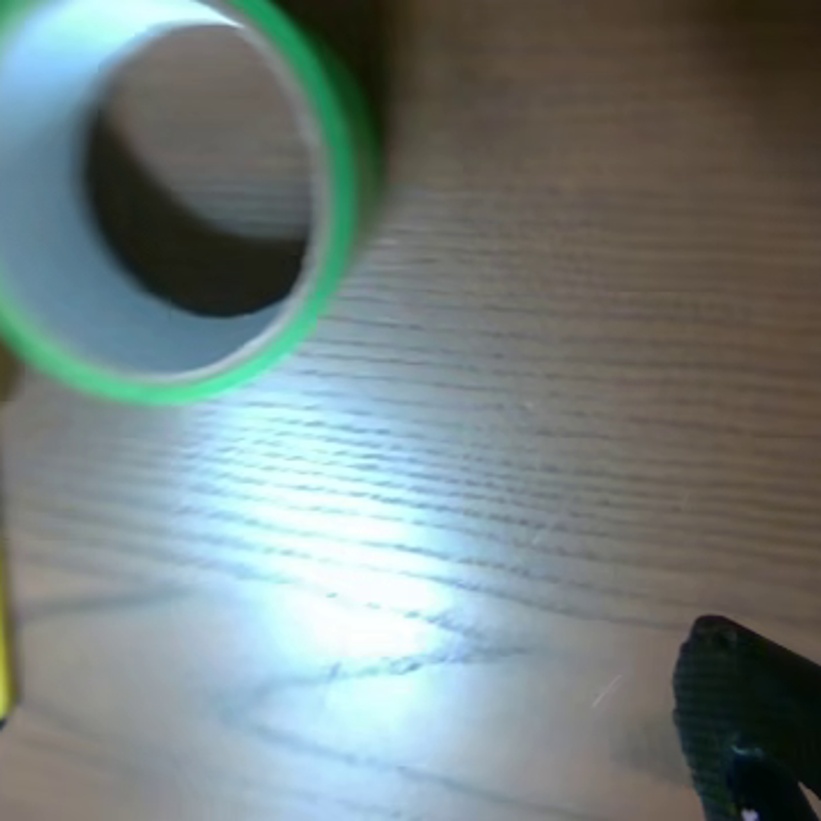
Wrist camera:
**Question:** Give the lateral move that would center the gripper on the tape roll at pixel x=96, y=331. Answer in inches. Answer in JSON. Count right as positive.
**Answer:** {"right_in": -2.1}

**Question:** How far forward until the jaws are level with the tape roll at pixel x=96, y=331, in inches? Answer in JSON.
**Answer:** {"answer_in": 3.9}

